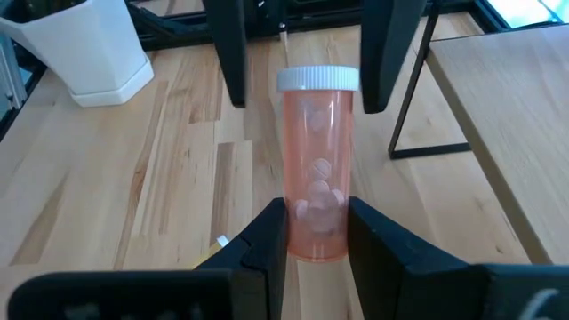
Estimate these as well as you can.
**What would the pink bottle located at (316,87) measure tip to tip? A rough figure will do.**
Roughly 63 millimeters at its longest.

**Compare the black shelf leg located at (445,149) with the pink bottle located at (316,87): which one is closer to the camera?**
The pink bottle is nearer the lens.

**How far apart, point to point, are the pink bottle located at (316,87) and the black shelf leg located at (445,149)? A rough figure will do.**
294 millimeters

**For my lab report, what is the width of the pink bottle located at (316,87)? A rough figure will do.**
Close to 22 millimeters.

